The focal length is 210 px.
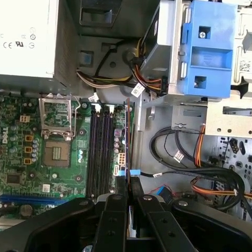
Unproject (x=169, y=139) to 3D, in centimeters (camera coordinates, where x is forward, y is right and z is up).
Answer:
(35.9, 7.4, -2.3)

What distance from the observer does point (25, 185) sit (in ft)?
1.068

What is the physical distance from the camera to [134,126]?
0.347 meters

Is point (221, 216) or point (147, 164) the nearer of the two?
point (221, 216)

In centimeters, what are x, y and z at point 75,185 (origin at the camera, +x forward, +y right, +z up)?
(33.3, -8.3, -9.7)

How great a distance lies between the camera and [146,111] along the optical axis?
0.352 m

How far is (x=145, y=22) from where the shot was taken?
0.259 meters

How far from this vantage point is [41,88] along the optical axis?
0.866ft

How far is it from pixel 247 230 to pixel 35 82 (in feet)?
0.724

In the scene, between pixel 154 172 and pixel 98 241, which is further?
pixel 154 172

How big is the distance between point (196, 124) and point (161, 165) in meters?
0.097

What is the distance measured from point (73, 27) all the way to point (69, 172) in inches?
8.55

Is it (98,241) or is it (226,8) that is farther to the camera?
(226,8)

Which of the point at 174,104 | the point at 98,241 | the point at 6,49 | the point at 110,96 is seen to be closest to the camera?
the point at 98,241

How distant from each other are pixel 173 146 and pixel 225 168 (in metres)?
0.086

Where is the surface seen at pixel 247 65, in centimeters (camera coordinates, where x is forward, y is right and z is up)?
(20.0, 11.3, 5.7)

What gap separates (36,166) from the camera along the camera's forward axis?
1.070ft

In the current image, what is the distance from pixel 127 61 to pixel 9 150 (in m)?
0.237

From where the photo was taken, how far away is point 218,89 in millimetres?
188

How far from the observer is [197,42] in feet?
0.607

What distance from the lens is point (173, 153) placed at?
359mm

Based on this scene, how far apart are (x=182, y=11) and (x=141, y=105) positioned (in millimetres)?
169

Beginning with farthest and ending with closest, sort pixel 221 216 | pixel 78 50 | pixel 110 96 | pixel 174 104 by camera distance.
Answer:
pixel 110 96 → pixel 78 50 → pixel 174 104 → pixel 221 216
